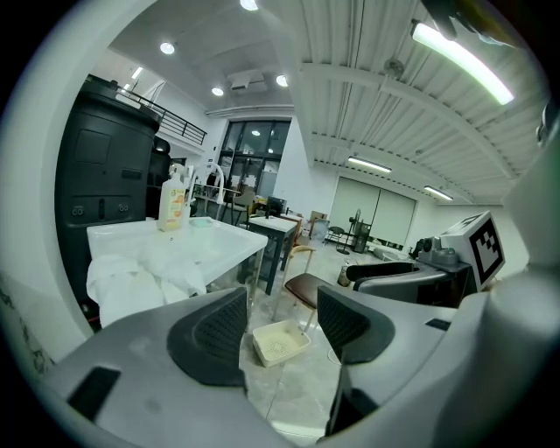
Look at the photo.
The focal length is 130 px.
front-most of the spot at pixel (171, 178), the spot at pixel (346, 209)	the spot at pixel (171, 178)
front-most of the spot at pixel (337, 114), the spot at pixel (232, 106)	the spot at pixel (337, 114)
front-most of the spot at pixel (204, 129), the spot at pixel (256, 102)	the spot at pixel (256, 102)
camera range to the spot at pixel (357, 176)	441cm
